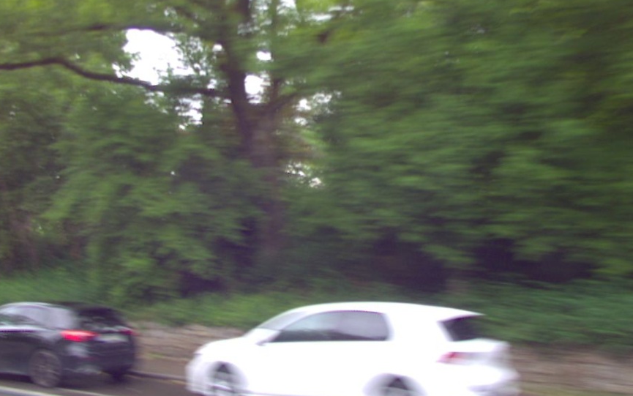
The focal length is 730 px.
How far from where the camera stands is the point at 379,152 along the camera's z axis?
12.0 meters

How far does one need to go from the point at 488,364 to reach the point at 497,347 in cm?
32

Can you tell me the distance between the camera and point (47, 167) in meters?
23.6

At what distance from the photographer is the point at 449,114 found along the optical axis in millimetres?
11842

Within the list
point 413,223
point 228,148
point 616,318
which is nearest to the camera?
point 616,318

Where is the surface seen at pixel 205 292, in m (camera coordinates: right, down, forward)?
(-2.87, 2.36, 18.58)

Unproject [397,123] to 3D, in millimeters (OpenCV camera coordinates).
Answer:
(1308, -1177, 12459)

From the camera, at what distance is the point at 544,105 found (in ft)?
37.5

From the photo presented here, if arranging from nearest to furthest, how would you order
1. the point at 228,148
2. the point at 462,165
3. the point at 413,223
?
the point at 462,165, the point at 413,223, the point at 228,148

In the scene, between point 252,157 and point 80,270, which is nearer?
point 252,157

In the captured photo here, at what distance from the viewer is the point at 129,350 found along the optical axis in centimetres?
1228

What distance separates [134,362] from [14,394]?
2.11 metres

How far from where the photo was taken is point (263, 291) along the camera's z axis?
17623mm

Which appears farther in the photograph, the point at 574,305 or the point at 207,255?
the point at 207,255

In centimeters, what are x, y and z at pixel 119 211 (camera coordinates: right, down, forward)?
(-462, 29, 1677)

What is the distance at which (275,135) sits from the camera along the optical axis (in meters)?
19.5

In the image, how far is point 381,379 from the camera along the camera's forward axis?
8.32 metres

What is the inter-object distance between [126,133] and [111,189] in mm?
1408

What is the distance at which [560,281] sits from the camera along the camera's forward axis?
1420 cm

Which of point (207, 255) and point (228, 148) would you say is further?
point (228, 148)

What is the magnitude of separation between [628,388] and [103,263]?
1237 cm

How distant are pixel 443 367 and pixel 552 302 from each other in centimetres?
448

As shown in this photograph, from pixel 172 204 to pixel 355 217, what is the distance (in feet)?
15.9
